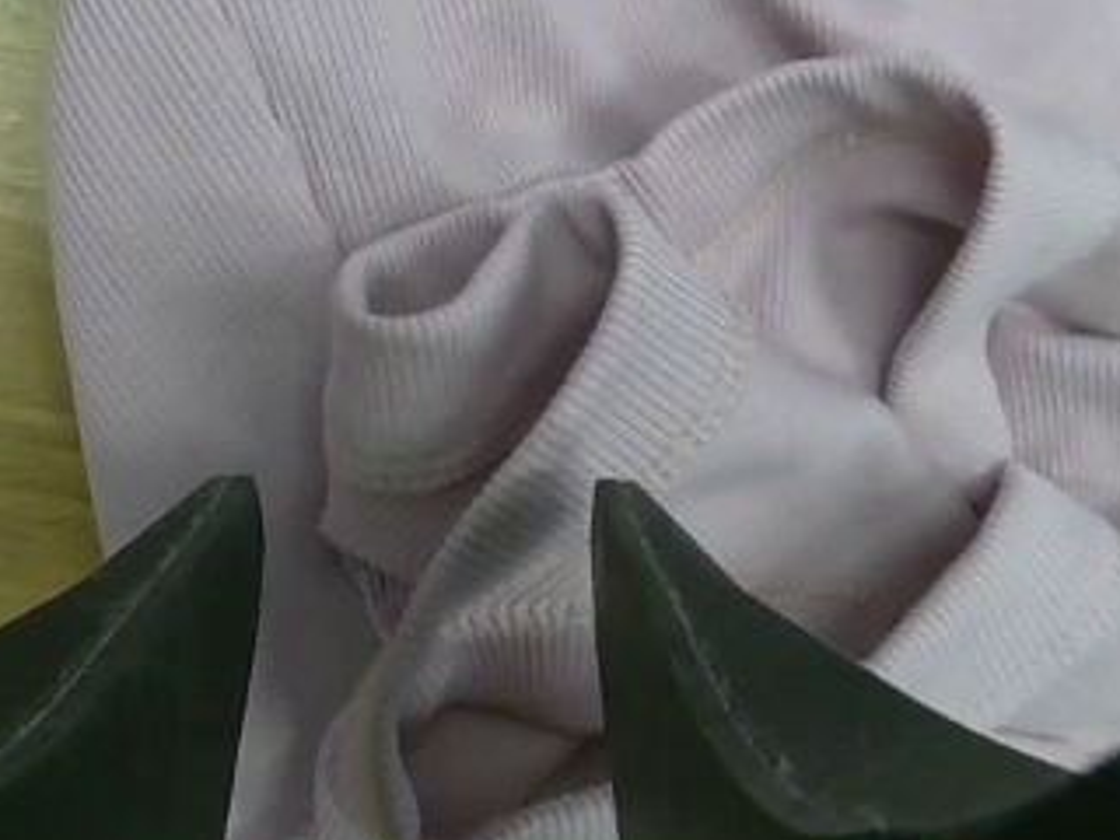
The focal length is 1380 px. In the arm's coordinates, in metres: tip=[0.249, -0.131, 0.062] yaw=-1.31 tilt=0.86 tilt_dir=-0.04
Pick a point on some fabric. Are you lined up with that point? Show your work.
Fabric: at (880, 22)
Where the gripper would land if it went straight down: (378, 491)
Offset right in the image: about 0.089 m
Offset up in the image: about 0.065 m
Image right, in the arm's axes = (cos(yaw), sin(yaw)) = (cos(-1.31), sin(-1.31)) = (0.258, -0.966)
Image up, in the arm's axes = (-sin(yaw), cos(yaw)) = (0.966, 0.258)
Move = offset right * image right + offset up * image up = 0.089 * (0.258, -0.966) + 0.065 * (0.966, 0.258) = (0.086, -0.069) m
New position = tip + move = (0.249, -0.131) + (0.086, -0.069) = (0.335, -0.200) m
Distance to move = sqrt(0.086^2 + (-0.069)^2) = 0.110 m
Lined up (within 0.02 m)? 0.110 >= 0.02, so no
